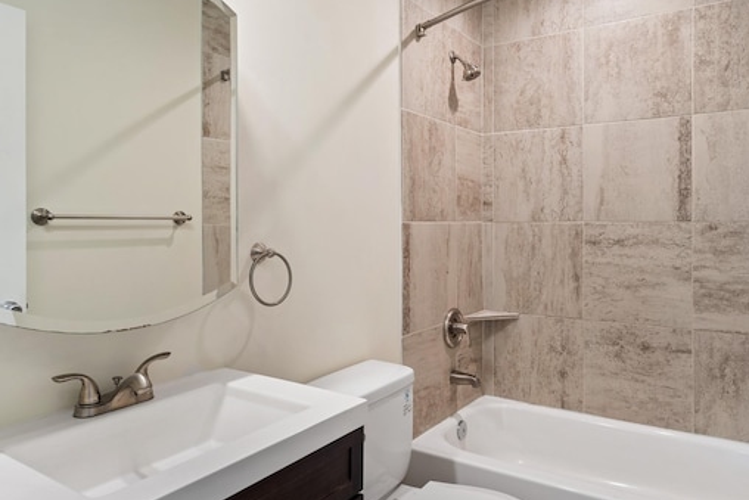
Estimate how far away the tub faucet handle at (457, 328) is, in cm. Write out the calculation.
Endpoints: (455, 307), (455, 348)
Real size ~ 18.8 cm
Apparent size = 348 - 307 = 41 px
Focal length ~ 520 px
Depth = focal length * real size / apparent size = 520 * 18.8 / 41 = 238.4 cm
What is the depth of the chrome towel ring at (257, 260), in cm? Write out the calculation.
Endpoints: (264, 244), (264, 306)
Real size ~ 17.8 cm
Apparent size = 306 - 244 = 62 px
Depth = focal length * real size / apparent size = 520 * 17.8 / 62 = 149.3 cm
